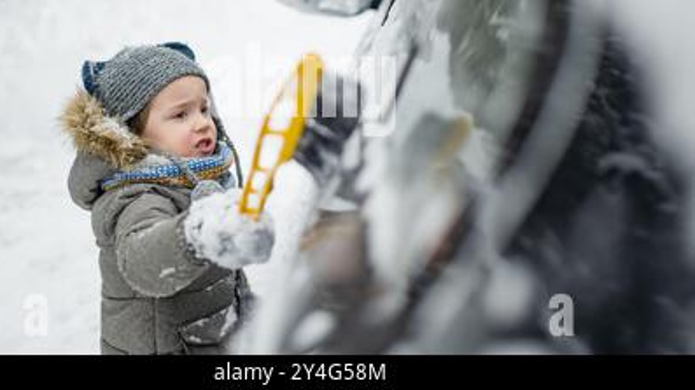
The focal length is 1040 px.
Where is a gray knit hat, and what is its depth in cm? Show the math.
Pixel: (139, 76)
Endpoints: (88, 91), (193, 58)
Size in pixels = sqrt((193 - 88)^2 + (91 - 58)^2) = 110 px
Real size ≈ 17.3 cm
Distance = focal length * real size / size in pixels = 1040 * 17.3 / 110 = 163.6 cm
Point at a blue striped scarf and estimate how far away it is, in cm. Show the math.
Pixel: (179, 172)
Endpoints: (102, 182), (231, 165)
Size in pixels = sqrt((231 - 102)^2 + (182 - 165)^2) = 130 px
Real size ≈ 19.7 cm
Distance = focal length * real size / size in pixels = 1040 * 19.7 / 130 = 157.6 cm
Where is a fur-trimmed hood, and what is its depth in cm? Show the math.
Pixel: (109, 147)
Endpoints: (74, 144), (237, 153)
Size in pixels = sqrt((237 - 74)^2 + (153 - 144)^2) = 163 px
Real size ≈ 24.8 cm
Distance = focal length * real size / size in pixels = 1040 * 24.8 / 163 = 158.2 cm
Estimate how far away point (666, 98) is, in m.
1.128
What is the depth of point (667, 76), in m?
1.127
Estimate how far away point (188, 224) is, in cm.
132.1
